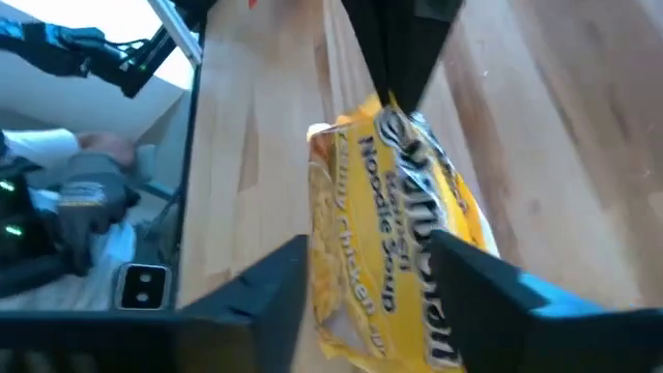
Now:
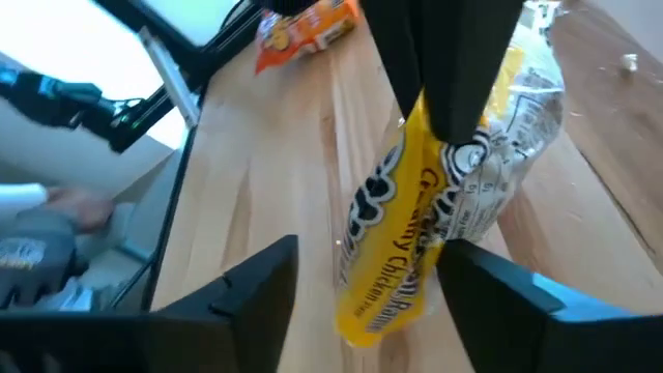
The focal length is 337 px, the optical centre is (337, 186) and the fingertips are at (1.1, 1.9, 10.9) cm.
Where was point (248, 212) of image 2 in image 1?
[256, 145]
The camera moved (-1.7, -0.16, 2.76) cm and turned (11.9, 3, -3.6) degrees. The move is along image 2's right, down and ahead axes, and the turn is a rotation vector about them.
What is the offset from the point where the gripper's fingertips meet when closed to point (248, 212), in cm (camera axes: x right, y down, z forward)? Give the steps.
In image 1: (256, 145)
Lens distortion: small
With the camera's turn undone = (256, 145) rotated by (-11.9, -3, 3.6) degrees = (238, 210)
Disparity in x = 238 - 248 = -10 px
Pixels from centre = 238 - 337 = -99 px
Depth = (focal length * move right - pixels from centre * move ahead) / disparity = (337 * (-1.7) - (-99) * 2.76) / (-10) = (-572.9 - (-273.24)) / (-10) = -299.66 / (-10) = 30.0 cm
Right of the camera = (x - centre x) * depth / focal length = (248 - 337) * 30.0 / 337 = -7.9 cm
Down from the camera = (y - centre y) * depth / focal length = (212 - 186) * 30.0 / 337 = 2.3 cm
From the fingertips = (right, down, depth) - fingertips = (-7.9, 2.3, 30.0) - (1.1, 1.9, 10.9) = (-9.0, 0.4, 19.1) cm
Between the fingers? no
